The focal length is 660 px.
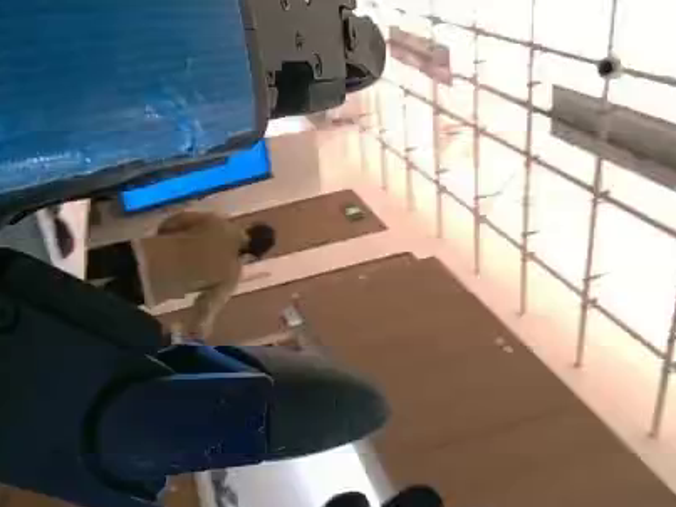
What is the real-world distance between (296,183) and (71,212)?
12.273 feet

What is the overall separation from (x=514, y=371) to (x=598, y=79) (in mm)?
1426

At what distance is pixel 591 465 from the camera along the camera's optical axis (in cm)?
260.5

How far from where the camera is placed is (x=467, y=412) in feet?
9.50

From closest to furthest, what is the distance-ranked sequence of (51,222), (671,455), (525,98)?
(51,222), (671,455), (525,98)

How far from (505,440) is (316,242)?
221.7 cm

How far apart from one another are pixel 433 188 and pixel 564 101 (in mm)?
1518

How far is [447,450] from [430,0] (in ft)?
9.93

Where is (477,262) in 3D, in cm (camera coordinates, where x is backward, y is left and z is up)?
(-428.8, -87.6, -6.5)

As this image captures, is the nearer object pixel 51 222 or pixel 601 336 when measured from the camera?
pixel 51 222

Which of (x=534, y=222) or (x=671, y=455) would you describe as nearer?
(x=671, y=455)

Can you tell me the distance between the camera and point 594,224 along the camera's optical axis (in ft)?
11.35

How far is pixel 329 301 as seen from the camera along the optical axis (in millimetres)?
3750

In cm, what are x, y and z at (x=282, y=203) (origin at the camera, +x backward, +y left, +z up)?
(-517.3, 44.0, 38.2)

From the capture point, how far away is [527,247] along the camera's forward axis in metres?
3.99

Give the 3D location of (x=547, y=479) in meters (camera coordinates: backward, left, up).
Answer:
(-2.553, -0.803, -0.870)

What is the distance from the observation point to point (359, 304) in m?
3.69

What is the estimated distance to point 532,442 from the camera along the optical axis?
8.926 ft

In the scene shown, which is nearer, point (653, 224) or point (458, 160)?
point (653, 224)

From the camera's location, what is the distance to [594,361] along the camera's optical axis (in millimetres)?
3280

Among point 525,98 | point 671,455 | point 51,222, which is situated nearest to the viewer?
point 51,222

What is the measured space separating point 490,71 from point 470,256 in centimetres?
114.1

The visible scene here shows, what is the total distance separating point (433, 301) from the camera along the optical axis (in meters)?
3.67
